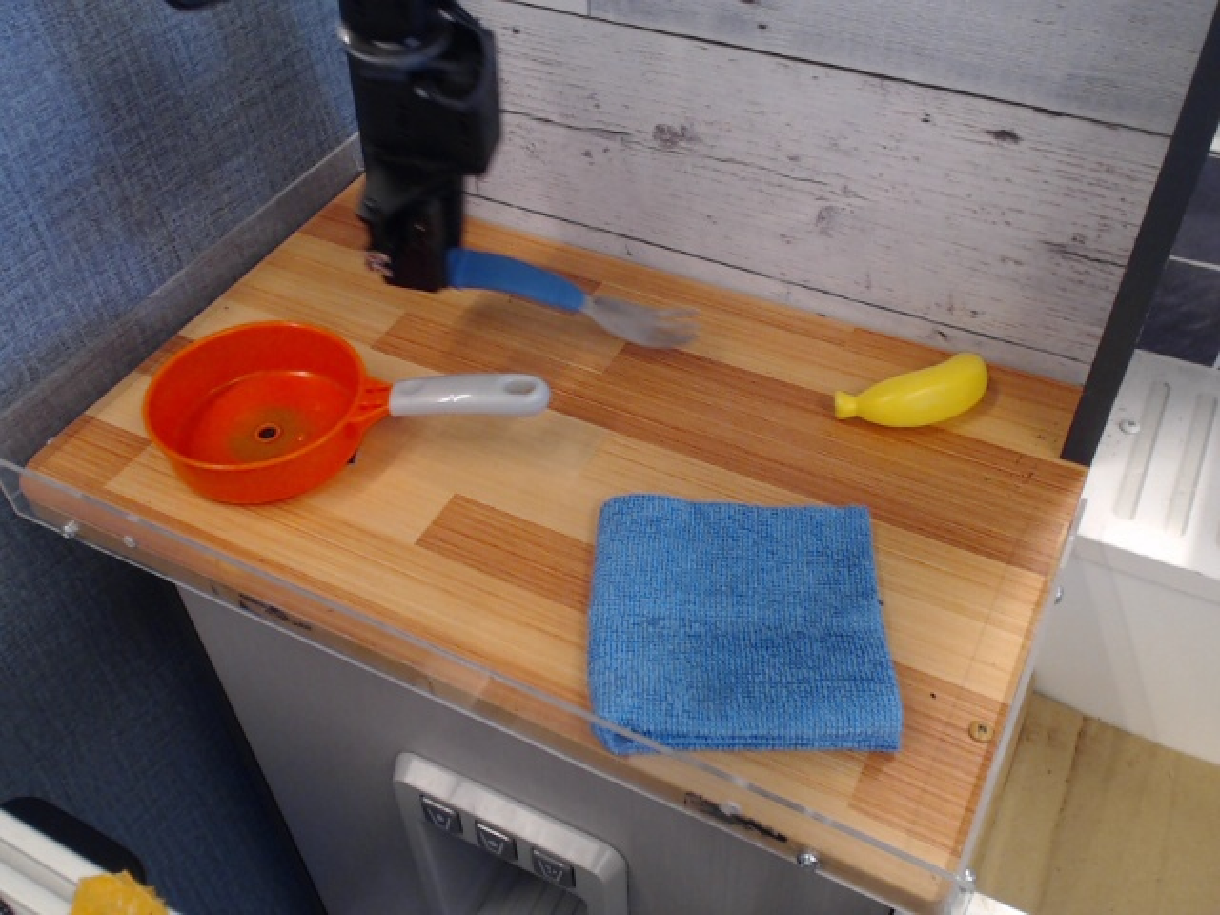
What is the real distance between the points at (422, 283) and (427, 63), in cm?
10.3
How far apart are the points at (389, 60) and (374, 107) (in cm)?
2.7
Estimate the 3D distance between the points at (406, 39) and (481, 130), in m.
0.042
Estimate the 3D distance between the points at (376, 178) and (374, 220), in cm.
1.9
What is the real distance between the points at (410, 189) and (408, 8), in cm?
6.5
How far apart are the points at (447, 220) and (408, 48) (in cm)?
10.0
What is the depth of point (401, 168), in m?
0.448
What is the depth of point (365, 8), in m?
0.412
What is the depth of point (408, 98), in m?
0.433
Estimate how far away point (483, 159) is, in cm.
44.9
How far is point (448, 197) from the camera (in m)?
0.500
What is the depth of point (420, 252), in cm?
48.3
